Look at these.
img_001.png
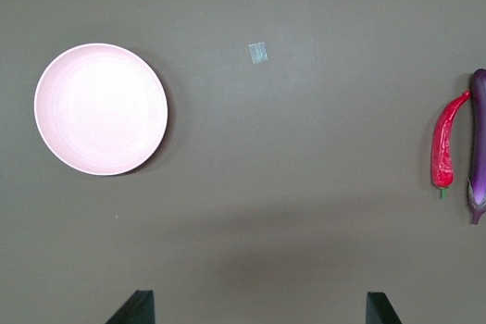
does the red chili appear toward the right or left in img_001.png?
Right.
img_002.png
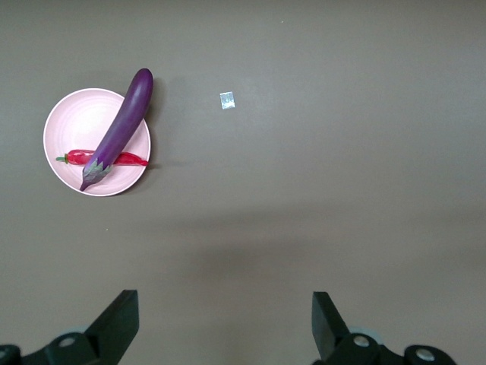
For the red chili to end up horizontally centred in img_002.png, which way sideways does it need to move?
Right.
